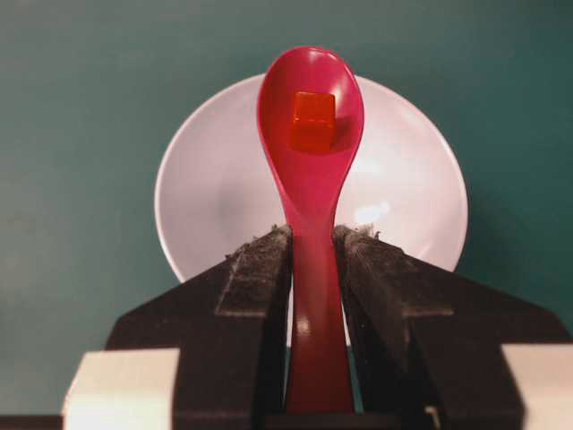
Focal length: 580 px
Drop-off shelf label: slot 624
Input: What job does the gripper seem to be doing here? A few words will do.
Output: Carrying an orange cube with a spoon
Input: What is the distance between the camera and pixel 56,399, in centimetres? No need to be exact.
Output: 31 cm
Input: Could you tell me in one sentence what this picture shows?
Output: A gripper with dark fingers holds a red spoon carrying a small orange cube above a round white dish on a green surface.
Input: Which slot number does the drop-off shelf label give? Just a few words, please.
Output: Slot 624
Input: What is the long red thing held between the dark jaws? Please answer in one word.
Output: Spoon
